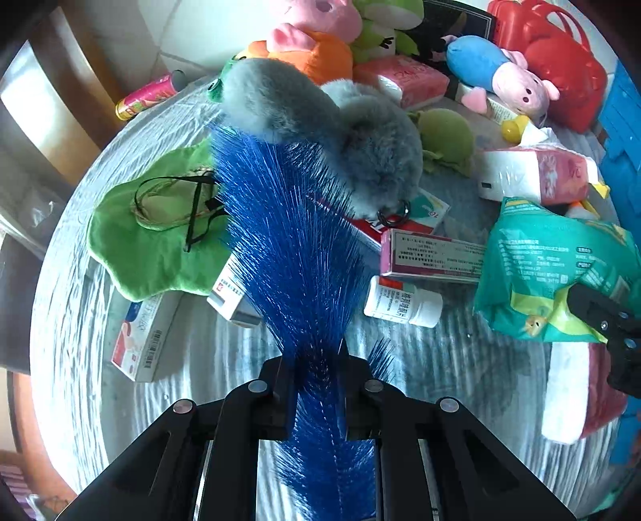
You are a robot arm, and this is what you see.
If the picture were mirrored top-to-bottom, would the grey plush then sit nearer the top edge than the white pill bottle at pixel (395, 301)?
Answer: no
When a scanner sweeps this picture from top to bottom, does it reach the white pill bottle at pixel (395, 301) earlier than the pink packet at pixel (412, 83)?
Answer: no
